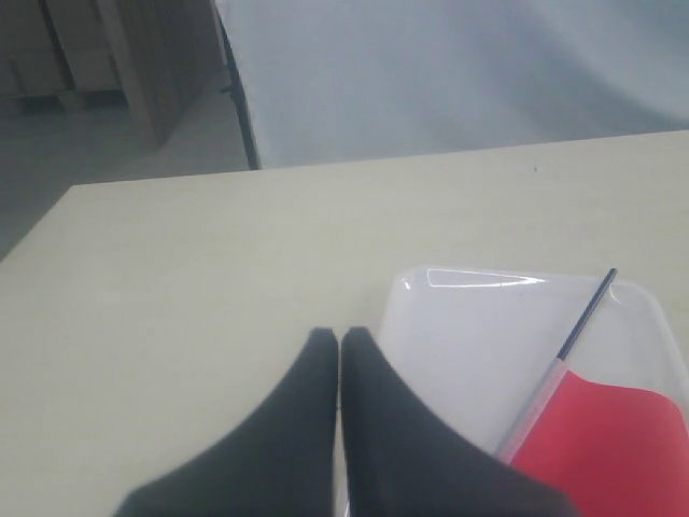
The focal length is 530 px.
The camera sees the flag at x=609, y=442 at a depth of 290 mm.
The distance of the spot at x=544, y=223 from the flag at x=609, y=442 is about 257 mm.
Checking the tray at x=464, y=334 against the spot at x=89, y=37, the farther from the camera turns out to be the spot at x=89, y=37.
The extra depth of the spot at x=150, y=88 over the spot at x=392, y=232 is 2196 mm.
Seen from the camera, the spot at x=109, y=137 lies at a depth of 2883 mm.
